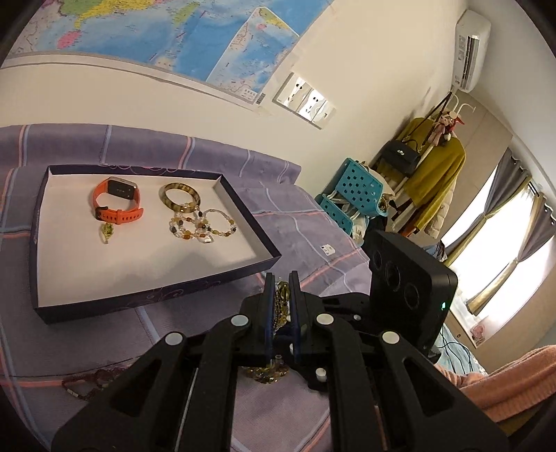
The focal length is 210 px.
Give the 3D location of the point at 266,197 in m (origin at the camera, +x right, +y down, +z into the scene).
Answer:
(-0.029, -0.058, 0.452)

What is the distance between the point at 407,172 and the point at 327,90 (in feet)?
2.544

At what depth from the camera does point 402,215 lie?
3.824ft

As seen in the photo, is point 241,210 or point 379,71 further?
point 379,71

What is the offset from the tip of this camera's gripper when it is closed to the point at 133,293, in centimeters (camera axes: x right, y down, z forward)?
(-11.7, 2.1, 0.5)

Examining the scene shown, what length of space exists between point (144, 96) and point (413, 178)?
1.258 m

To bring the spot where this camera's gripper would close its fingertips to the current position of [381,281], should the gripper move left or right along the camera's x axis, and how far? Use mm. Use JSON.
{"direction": "right", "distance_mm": 81}

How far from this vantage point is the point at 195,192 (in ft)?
1.030

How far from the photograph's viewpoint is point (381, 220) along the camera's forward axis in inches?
49.44

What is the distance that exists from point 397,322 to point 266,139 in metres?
0.512

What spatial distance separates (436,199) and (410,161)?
26.2 centimetres

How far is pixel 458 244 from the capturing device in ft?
5.635

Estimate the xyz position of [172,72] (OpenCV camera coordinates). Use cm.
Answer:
(-17.7, -25.0, 25.3)

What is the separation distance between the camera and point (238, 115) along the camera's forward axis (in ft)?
1.372

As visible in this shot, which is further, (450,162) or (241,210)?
(450,162)

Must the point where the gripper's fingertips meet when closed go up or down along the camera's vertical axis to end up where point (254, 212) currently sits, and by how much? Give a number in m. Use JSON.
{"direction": "up", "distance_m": 0.056}

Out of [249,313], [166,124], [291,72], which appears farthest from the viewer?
[291,72]

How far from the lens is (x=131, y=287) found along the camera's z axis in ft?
0.532

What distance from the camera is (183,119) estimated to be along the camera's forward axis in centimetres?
34.0

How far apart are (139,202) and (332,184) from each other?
0.917 m

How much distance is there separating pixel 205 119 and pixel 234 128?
0.079 meters

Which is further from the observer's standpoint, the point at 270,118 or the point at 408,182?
the point at 408,182

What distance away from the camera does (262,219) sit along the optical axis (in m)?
0.383

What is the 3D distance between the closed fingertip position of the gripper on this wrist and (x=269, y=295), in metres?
0.038

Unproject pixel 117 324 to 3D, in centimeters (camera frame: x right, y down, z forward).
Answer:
(-13.9, 8.6, 12.9)

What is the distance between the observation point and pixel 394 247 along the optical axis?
0.132 meters

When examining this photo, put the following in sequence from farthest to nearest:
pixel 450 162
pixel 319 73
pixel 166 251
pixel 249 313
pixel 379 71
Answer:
1. pixel 450 162
2. pixel 379 71
3. pixel 319 73
4. pixel 166 251
5. pixel 249 313
